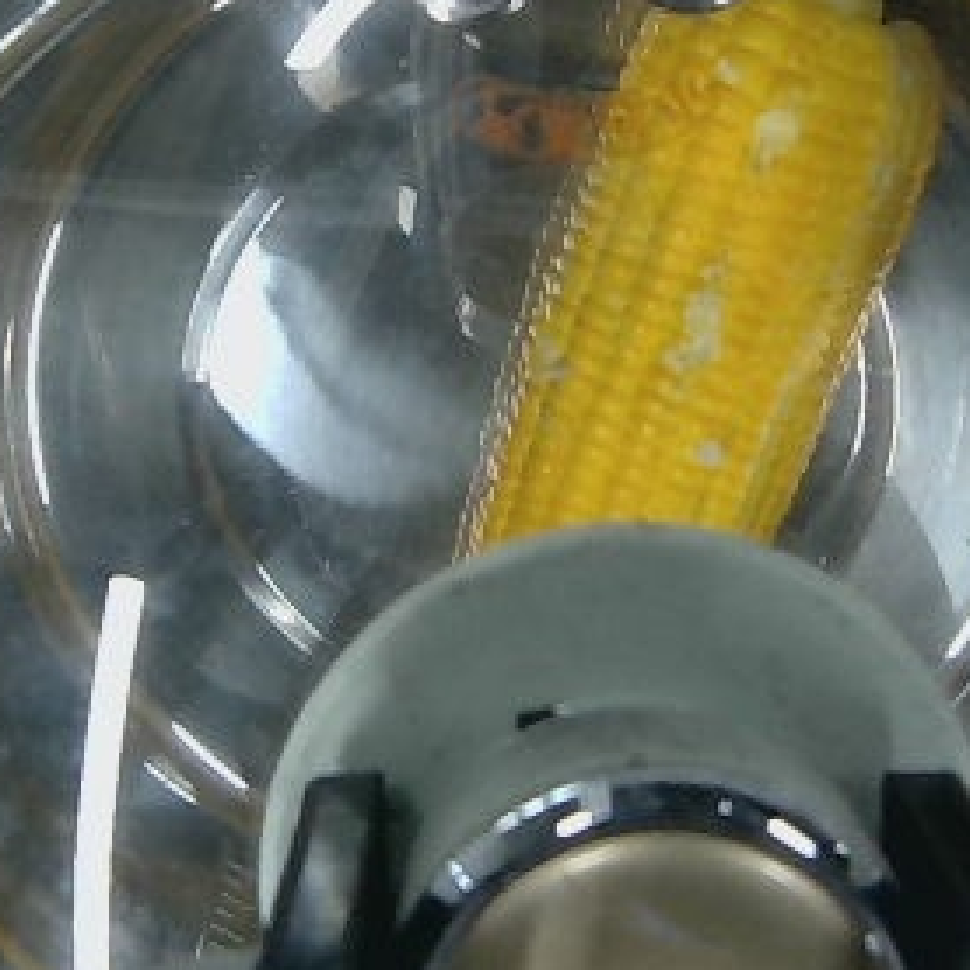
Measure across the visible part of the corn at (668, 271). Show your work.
Real size ≈ 4.9 cm
Endpoints: (558, 224), (847, 349)
Size in pixels = √((847 - 558)² + (349 - 224)²) = 315 px
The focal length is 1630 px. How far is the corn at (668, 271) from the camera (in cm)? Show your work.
Distance from the camera = focal length · real size / size in pixels = 1630 · 4.9 / 315 = 25.4 cm
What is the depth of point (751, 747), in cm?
14.4
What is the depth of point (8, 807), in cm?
24.8
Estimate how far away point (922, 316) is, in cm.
29.4
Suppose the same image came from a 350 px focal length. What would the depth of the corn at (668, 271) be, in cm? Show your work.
Distance from the camera = focal length · real size / size in pixels = 350 · 4.9 / 315 = 5.4 cm
